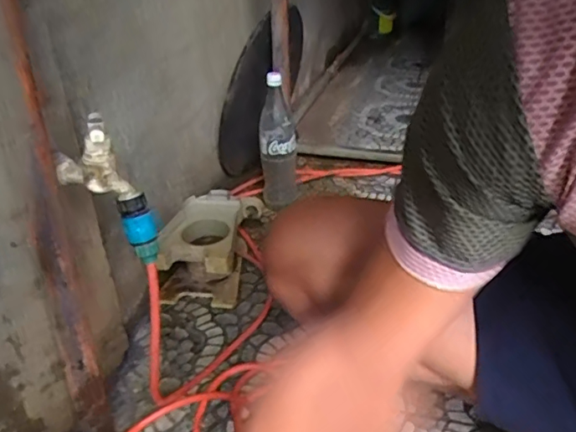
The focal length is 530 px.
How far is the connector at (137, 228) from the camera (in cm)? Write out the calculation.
Edge pixels: (132, 197), (151, 262)
True span ~ 7.5 cm
Span in pixels = sqrt((151 - 132)**2 + (262 - 197)**2) = 68 px
Distance = focal length * true span / span in pixels = 530 * 7.5 / 68 = 58.5 cm
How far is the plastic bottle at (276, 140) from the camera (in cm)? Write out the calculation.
Edge pixels: (277, 72), (278, 209)
True span ~ 32.0 cm
Span in pixels = sqrt((278 - 277)**2 + (209 - 72)**2) = 137 px
Distance = focal length * true span / span in pixels = 530 * 32.0 / 137 = 123.8 cm
